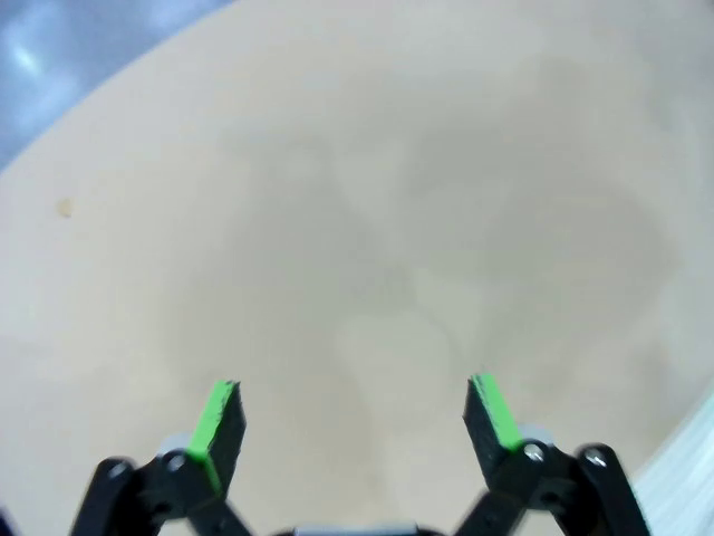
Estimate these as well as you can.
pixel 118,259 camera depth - 28.5 centimeters.
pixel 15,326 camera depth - 27.4 centimeters.
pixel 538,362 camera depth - 29.0 centimeters.
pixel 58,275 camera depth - 28.1 centimeters.
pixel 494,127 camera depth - 30.8 centimeters.
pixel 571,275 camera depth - 29.8 centimeters.
